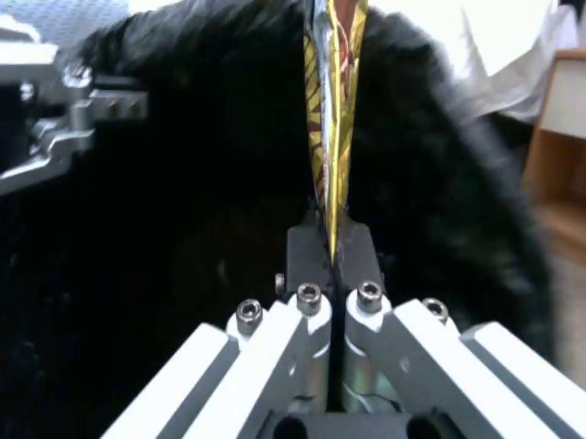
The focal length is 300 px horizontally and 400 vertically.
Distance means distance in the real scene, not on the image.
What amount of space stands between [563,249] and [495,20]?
0.584 meters

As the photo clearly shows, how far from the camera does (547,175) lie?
982mm

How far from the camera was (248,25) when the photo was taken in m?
0.165

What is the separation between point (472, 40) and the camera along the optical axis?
2.273 feet

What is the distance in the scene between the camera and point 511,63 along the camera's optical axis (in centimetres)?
72.0

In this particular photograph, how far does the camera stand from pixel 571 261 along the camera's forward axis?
882mm

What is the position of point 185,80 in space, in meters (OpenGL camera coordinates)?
(-0.063, 0.062, -0.175)

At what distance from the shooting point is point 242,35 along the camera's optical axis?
0.167 m

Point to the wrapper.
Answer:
[332,116]

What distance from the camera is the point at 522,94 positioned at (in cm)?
80.3

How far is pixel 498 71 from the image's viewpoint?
2.385 feet

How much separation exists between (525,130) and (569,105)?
136 mm

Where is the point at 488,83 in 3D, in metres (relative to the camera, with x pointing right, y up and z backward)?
(0.494, 0.263, -0.746)

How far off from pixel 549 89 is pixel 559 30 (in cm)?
23.1

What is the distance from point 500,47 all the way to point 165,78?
0.773 metres
